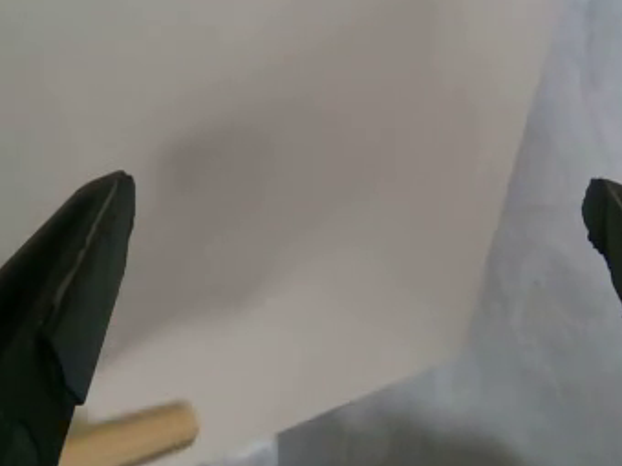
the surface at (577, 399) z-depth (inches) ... 24
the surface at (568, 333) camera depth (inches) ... 24
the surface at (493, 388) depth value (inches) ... 25
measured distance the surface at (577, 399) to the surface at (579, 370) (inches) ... 1
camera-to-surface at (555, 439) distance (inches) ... 24
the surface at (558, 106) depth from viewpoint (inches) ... 26
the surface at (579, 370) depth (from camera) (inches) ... 24
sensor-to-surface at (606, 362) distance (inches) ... 24
